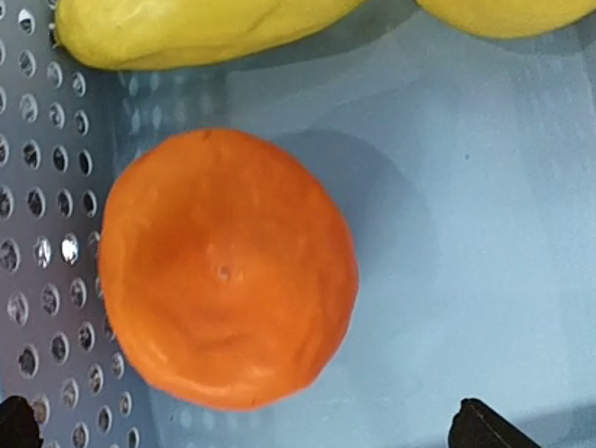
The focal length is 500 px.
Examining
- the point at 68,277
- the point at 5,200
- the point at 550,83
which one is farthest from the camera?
the point at 550,83

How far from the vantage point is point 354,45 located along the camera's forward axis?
175mm

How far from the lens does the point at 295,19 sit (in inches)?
5.72

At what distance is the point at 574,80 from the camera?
16.7 centimetres

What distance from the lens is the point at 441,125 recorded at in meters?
0.173

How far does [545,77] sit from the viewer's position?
16.8cm

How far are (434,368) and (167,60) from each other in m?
0.144

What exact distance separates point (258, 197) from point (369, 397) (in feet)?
0.314

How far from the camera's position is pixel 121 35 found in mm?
134

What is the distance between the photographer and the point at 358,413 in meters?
0.179

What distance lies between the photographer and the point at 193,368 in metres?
0.128

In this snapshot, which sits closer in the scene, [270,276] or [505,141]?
[270,276]

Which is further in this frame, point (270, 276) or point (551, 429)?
point (551, 429)

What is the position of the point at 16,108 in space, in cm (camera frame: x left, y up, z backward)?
(8.2, 3.3, -12.6)

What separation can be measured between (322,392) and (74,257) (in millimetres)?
102

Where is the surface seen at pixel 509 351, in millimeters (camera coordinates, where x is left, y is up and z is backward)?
(-80, -49, -173)

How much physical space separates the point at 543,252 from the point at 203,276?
0.124 metres

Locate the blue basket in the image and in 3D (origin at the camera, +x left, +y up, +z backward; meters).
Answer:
[10, 138], at (0.082, 0.023, -0.123)
